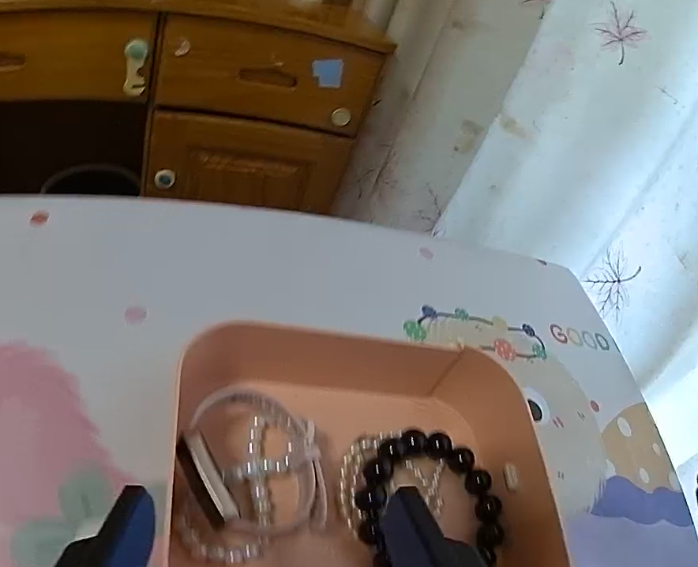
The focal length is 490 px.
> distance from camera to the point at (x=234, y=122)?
About 735mm.
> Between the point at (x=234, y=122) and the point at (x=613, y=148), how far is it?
About 547mm.
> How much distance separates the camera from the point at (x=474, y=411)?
It's 268mm away.
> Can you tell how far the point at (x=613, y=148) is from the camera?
Roughly 441mm.
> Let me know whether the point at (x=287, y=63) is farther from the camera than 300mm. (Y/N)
Y.
